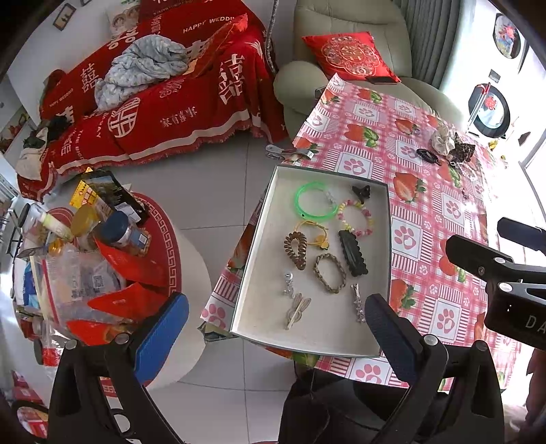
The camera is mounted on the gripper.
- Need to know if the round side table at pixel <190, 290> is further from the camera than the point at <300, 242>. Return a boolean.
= true
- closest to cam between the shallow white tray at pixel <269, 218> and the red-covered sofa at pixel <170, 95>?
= shallow white tray
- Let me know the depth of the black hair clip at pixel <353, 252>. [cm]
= 31.8
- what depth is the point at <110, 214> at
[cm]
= 50.6
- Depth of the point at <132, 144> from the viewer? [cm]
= 100.1
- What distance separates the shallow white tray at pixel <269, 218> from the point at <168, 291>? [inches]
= 15.0
